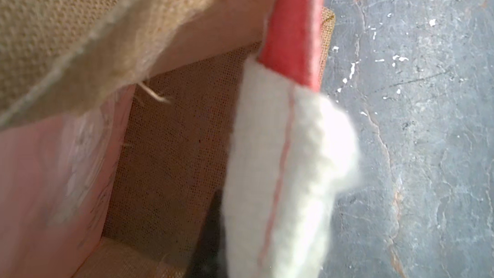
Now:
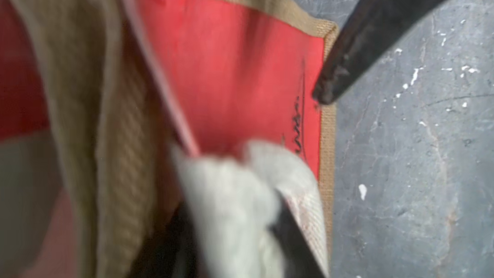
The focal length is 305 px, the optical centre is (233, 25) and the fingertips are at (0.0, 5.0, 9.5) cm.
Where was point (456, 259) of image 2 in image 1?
[405, 236]
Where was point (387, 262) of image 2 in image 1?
[345, 249]
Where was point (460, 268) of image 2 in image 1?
[410, 243]
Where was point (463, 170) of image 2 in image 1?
[404, 151]
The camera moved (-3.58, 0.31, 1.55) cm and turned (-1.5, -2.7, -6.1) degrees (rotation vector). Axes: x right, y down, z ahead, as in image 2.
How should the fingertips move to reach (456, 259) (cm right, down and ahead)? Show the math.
Same point in image 1: (405, 236)
Lens distortion: small
Without the rotation = (405, 236) rotated by (1.5, 2.7, 6.1) degrees = (398, 248)
Parallax in x = 398 - 456 = -58 px
Pixels from centre = 398 - 233 = 165 px
Depth = (focal length × move right - pixels from centre × move ahead) / parallax = (305 × (-3.58) - 165 × 1.55) / (-58) = (-1091.9 - 255.75) / (-58) = -1347.65 / (-58) = 23.2 cm
Right of the camera ≈ 17.0 cm
Down from the camera ≈ 16.6 cm
Offset = (right, down, depth) - fingertips = (17.0, 16.6, 23.2) - (0.0, 5.0, 9.5) = (17.0, 11.6, 13.7) cm
Between the fingers? no
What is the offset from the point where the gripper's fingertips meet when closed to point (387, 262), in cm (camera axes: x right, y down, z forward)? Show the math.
Same point in image 1: (345, 249)
Lens distortion: small
Without the rotation = (345, 249) rotated by (1.5, 2.7, 6.1) degrees = (335, 252)
Parallax in x = 335 - 387 = -52 px
Pixels from centre = 335 - 233 = 102 px
Depth = (focal length × move right - pixels from centre × move ahead) / parallax = (305 × (-3.58) - 102 × 1.55) / (-52) = (-1091.9 - 158.1) / (-52) = -1250 / (-52) = 24.0 cm
Right of the camera ≈ 12.1 cm
Down from the camera ≈ 17.5 cm
Offset = (right, down, depth) - fingertips = (12.1, 17.5, 24.0) - (0.0, 5.0, 9.5) = (12.1, 12.5, 14.5) cm
Between the fingers? no
